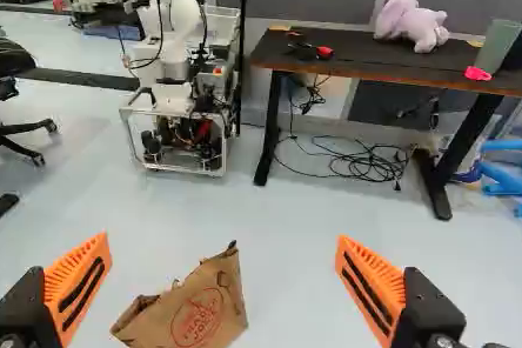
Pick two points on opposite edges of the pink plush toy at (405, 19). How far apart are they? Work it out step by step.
Physical span ≈ 29.7 cm
Edge pixels: (381, 11), (448, 34)
Apparent span = sqrt((448 - 381)^2 + (34 - 11)^2) = 71 px
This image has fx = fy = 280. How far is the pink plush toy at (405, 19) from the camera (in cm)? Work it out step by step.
Depth = focal length * physical span / apparent span = 280 * 29.7 / 71 = 117.1 cm
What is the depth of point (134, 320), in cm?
65.4
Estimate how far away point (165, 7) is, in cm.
101.9
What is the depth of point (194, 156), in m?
1.549
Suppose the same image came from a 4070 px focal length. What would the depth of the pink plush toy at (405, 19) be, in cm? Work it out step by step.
Depth = focal length * physical span / apparent span = 4070 * 29.7 / 71 = 1702.5 cm
